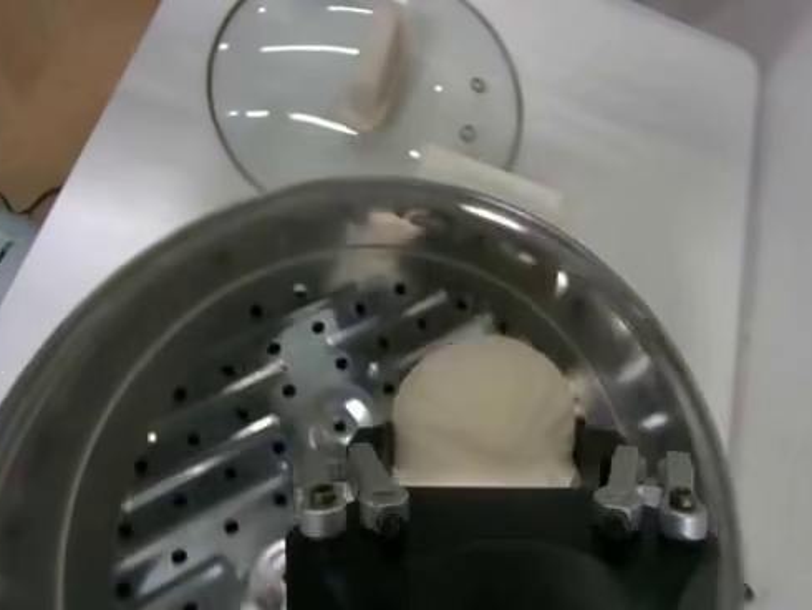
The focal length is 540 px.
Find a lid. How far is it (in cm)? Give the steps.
Location: (355, 111)
Opposite edges: (209, 94), (519, 94)
Apparent span = 519 - 209 = 310 px
Real span: about 28.4 cm
Depth = focal length * real span / apparent span = 540 * 28.4 / 310 = 49.5 cm
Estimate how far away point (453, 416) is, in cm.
21.7
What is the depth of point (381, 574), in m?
0.128
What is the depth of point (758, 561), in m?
0.435
